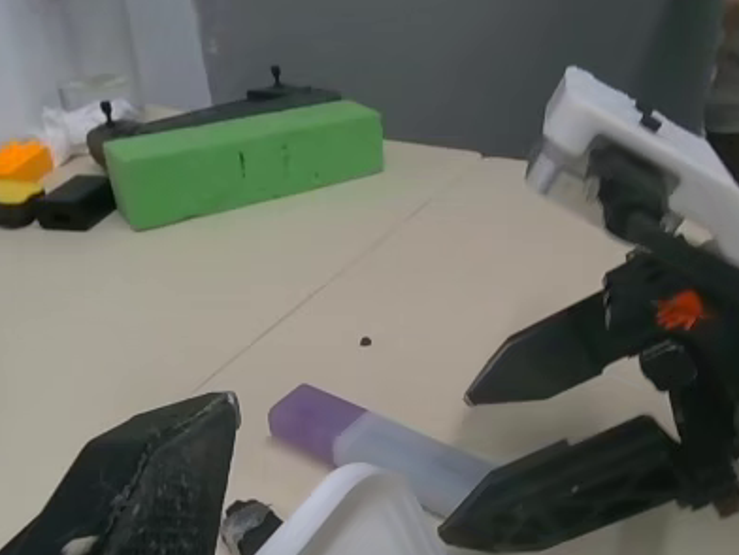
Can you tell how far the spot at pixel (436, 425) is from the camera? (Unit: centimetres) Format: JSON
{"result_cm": 30.8}
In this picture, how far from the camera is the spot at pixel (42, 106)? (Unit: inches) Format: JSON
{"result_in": 30.2}
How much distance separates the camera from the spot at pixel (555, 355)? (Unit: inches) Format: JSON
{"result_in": 9.8}
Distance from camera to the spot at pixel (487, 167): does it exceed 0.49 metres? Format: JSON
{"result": true}
